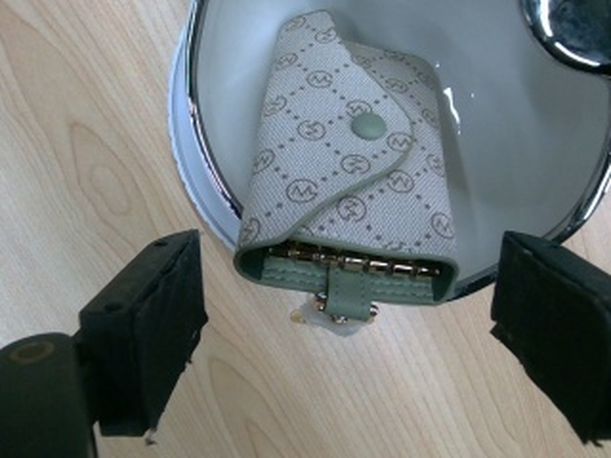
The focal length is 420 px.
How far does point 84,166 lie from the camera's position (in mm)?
186

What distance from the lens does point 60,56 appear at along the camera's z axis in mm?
179

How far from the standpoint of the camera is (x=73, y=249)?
0.619ft

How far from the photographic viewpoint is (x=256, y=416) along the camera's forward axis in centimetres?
21.4

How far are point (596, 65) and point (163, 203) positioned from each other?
16.9cm

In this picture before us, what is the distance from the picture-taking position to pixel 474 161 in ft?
0.516

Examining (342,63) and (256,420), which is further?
(256,420)

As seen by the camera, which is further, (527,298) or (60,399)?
(527,298)

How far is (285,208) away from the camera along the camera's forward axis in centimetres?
10.8

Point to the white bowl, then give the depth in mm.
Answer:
(520, 123), 142 mm

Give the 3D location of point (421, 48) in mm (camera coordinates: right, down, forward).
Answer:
(45, -71, 161)

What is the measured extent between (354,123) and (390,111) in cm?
1.4

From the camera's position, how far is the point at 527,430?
24.9cm

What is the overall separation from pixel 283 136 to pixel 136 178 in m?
0.097

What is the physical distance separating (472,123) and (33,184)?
0.186m

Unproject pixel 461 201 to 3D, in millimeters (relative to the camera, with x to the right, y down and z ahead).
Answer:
(58, -10, 154)

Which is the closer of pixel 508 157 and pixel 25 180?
pixel 508 157

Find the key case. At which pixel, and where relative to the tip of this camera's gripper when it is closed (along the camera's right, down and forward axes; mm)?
(348,180), offset (1, -20, 1)

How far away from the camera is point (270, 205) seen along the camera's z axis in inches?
4.31
